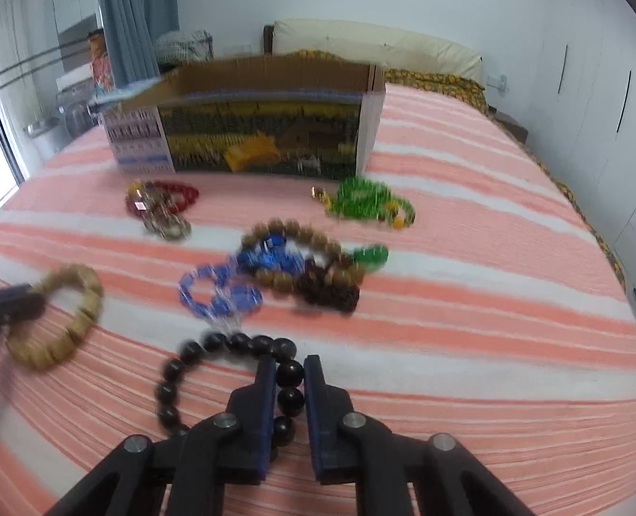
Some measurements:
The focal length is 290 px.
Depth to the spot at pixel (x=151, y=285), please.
16.8 centimetres
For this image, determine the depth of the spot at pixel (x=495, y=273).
19.1 centimetres
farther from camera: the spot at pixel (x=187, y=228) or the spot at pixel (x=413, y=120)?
The spot at pixel (x=413, y=120)
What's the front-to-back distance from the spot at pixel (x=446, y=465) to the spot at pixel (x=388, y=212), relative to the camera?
17.2 centimetres
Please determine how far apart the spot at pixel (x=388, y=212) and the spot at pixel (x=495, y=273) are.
9.6 centimetres
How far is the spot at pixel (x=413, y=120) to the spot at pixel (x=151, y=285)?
44.7 centimetres
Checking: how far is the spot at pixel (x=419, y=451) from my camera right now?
6.3 centimetres
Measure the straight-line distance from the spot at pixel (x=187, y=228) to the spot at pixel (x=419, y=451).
20.5 centimetres
